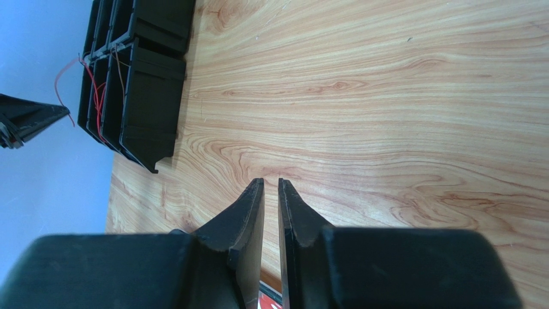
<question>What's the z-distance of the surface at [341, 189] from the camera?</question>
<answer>0.206 metres</answer>
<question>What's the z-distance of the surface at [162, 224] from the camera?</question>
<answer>0.433 metres</answer>
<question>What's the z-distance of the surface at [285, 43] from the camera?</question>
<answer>0.263 metres</answer>
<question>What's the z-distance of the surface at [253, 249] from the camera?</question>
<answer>0.087 metres</answer>
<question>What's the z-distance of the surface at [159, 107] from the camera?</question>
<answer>0.395 metres</answer>
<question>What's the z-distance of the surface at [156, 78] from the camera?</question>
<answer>0.385 metres</answer>
